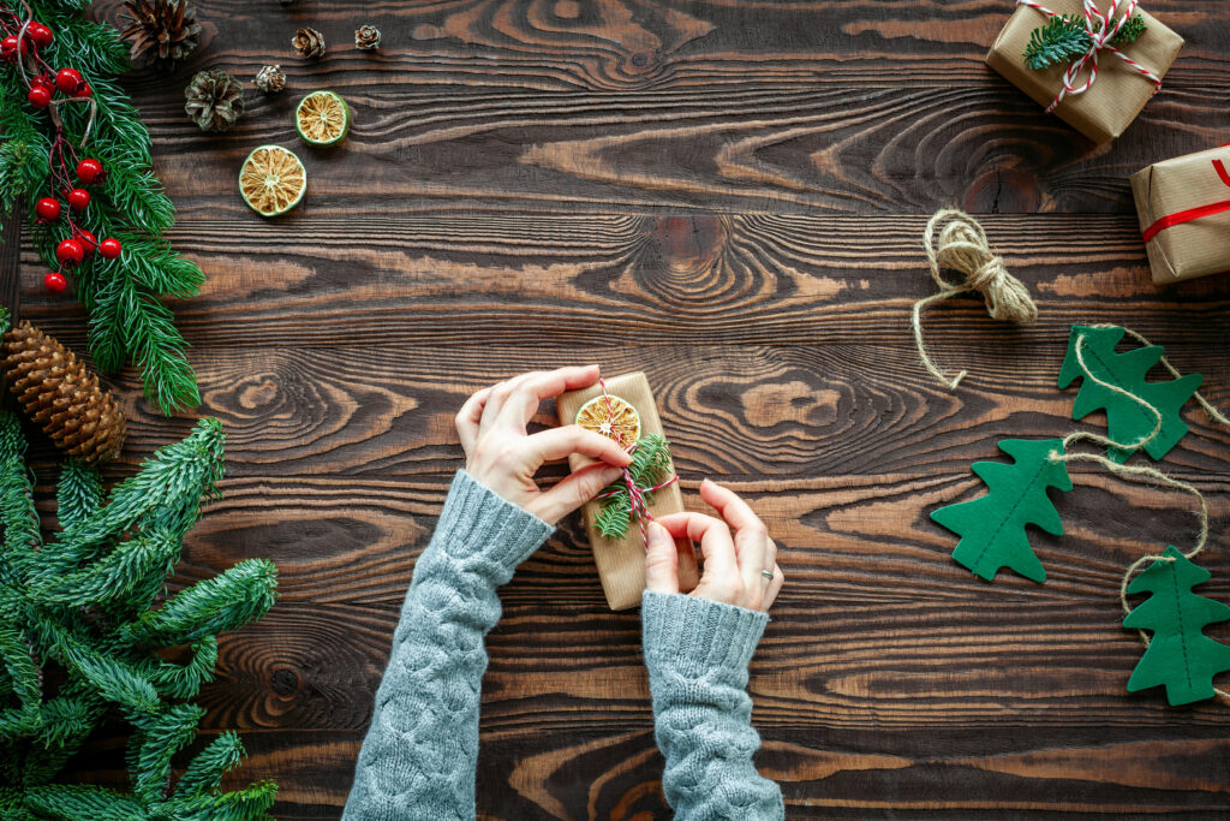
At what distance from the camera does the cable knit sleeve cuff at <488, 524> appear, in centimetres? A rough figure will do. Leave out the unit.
63
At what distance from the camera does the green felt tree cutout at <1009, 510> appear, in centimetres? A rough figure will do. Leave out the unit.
71
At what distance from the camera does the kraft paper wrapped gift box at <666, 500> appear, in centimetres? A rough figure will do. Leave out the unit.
68
